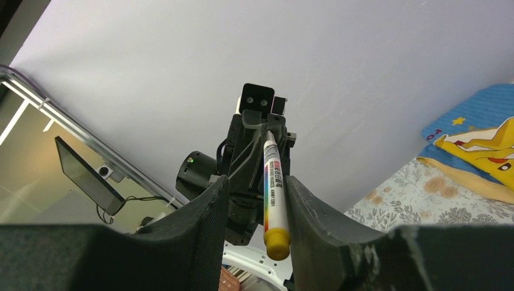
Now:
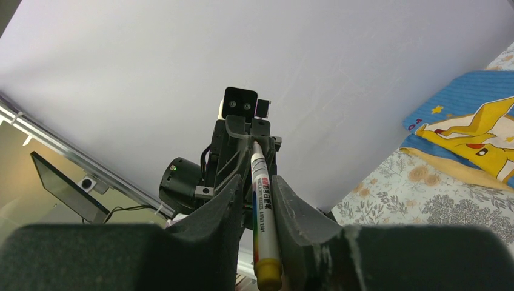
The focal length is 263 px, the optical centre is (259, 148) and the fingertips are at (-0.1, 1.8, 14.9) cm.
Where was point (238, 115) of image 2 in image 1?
[254, 110]
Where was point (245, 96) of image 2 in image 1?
[262, 93]
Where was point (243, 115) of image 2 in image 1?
[259, 110]
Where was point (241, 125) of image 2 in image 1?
[257, 119]
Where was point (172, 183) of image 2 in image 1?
[188, 174]
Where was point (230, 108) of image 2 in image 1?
[247, 104]
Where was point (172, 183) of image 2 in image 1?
[188, 175]
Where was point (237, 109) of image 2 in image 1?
[254, 105]
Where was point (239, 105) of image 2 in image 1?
[256, 102]
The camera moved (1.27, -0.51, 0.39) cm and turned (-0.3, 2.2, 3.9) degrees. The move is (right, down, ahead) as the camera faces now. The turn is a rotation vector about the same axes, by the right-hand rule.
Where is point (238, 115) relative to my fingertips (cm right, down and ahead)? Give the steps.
Same point in image 1: (254, 110)
Lens distortion: small
With the camera's turn undone = (254, 110) rotated by (0.3, -2.2, -3.9) degrees = (241, 109)
Shift in y = 109 − 115 = -6 px, too small to triangulate
Depth by eye ≈ 32.5 cm
Right of the camera = (x − centre x) × depth / focal length = (238 − 259) × 32.5 / 263 = -2.6 cm
Down from the camera = (y − centre y) × depth / focal length = (115 − 148) × 32.5 / 263 = -4.1 cm
From the fingertips = (right, down, depth) − fingertips = (-2.6, -4.1, 32.5) − (-0.1, 1.8, 14.9) = (-2.5, -5.9, 17.6) cm
Would closing now pinch that exact spot? no
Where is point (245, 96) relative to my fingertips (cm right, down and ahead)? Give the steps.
Same point in image 1: (262, 93)
Lens distortion: small
With the camera's turn undone = (262, 93) rotated by (0.3, -2.2, -3.9) degrees = (248, 92)
Shift in y = 92 − 96 = -4 px, too small to triangulate
Depth by eye ≈ 32.9 cm
Right of the camera = (x − centre x) × depth / focal length = (245 − 259) × 32.9 / 263 = -1.8 cm
Down from the camera = (y − centre y) × depth / focal length = (96 − 148) × 32.9 / 263 = -6.5 cm
From the fingertips = (right, down, depth) − fingertips = (-1.8, -6.5, 32.9) − (-0.1, 1.8, 14.9) = (-1.7, -8.3, 18.0) cm
Would closing now pinch that exact spot? no
